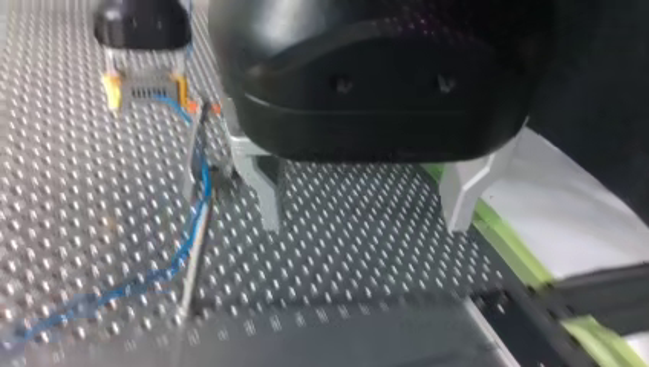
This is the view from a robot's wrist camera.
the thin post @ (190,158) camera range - 10.0 inches.
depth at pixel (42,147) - 16.5 inches.
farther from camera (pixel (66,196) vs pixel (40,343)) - Pixel (66,196).
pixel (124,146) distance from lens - 17.9 inches.
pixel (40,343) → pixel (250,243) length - 6.6 inches.
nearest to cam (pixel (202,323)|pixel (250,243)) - Pixel (202,323).
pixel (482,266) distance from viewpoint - 18.9 inches.
